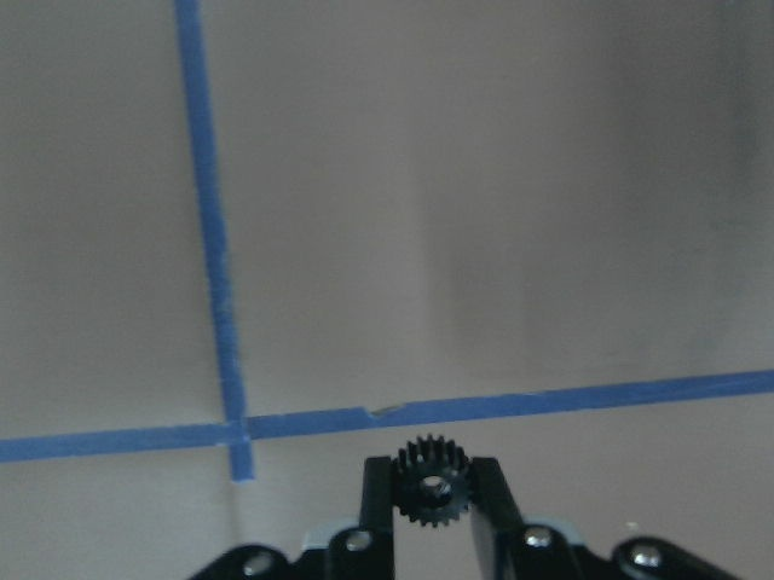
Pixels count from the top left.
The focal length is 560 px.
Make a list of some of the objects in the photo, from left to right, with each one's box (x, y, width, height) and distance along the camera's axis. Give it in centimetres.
- blue tape: [0, 424, 241, 39], 22.1 cm
- blue tape: [175, 0, 78, 481], 20.8 cm
- blue tape: [248, 371, 526, 69], 22.0 cm

